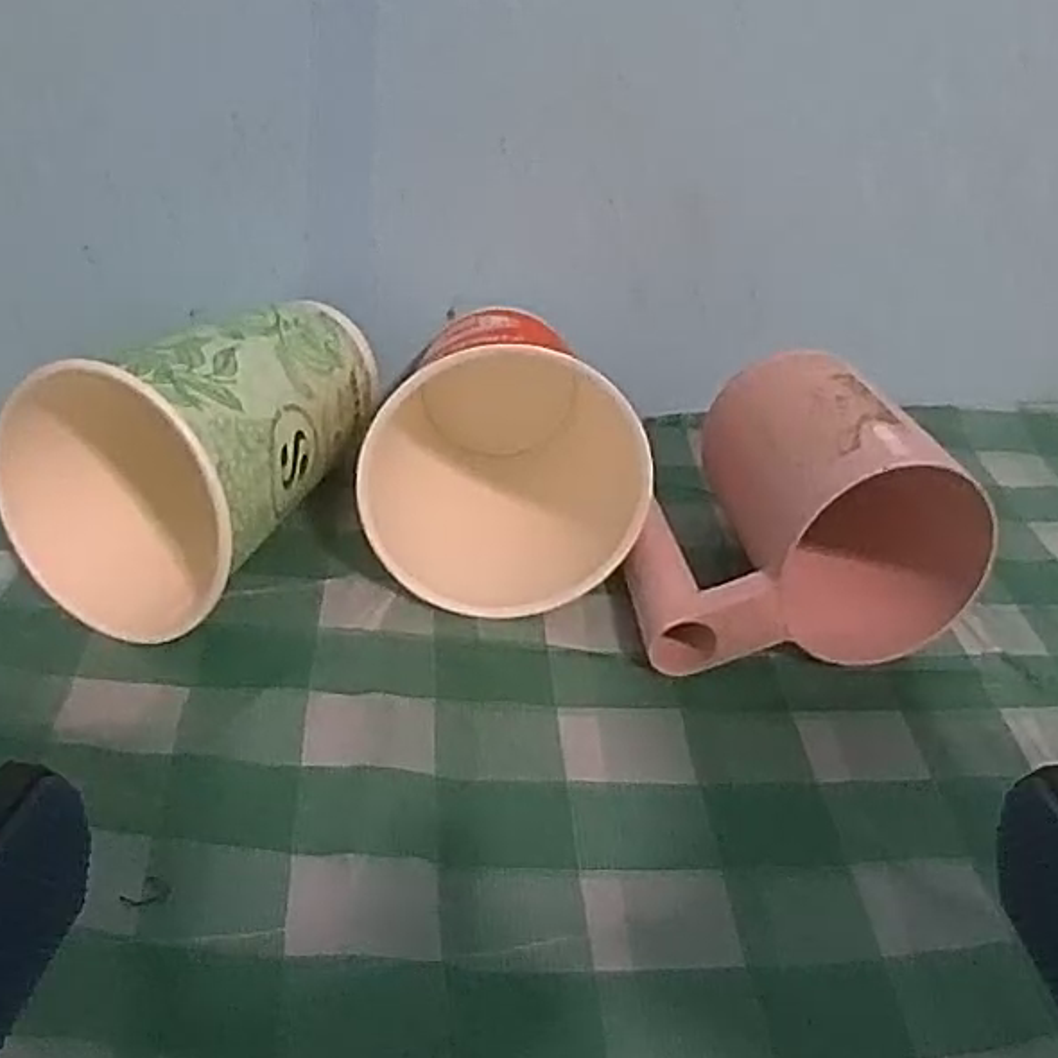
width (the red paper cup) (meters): 0.092
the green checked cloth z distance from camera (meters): 0.229
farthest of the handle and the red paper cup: red paper cup
